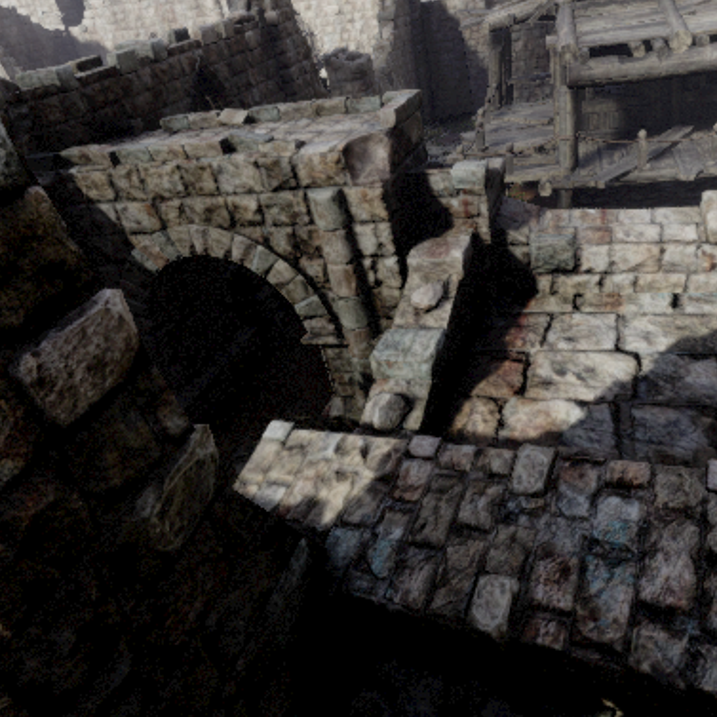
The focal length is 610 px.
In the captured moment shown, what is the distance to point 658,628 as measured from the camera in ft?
11.0

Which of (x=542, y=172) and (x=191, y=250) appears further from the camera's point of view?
(x=542, y=172)

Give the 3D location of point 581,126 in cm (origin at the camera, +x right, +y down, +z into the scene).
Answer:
(561, -583, 1424)

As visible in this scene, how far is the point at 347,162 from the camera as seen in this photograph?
7.55 meters

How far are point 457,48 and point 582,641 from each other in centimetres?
3171

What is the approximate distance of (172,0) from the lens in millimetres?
31684

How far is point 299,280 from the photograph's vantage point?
346 inches

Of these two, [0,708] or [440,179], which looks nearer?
[0,708]

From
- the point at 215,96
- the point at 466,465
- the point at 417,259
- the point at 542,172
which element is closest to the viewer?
the point at 466,465

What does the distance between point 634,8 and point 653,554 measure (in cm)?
1333

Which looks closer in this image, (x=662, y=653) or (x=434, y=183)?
(x=662, y=653)

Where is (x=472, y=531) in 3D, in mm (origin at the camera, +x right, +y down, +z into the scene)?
(828, 1211, 4342)

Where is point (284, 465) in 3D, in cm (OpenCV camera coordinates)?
(-63, 95, 578)

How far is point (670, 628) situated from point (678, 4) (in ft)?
44.9

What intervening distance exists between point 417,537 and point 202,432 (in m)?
1.92

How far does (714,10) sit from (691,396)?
9874mm

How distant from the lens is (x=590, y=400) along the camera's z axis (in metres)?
6.71

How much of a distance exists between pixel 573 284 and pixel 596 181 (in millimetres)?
4863

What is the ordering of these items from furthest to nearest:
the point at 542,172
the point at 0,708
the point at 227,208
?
the point at 542,172, the point at 227,208, the point at 0,708

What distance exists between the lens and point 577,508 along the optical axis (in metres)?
4.03

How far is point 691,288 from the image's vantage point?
7.91 metres

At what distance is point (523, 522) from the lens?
418 cm

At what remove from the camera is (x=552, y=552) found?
3940 millimetres
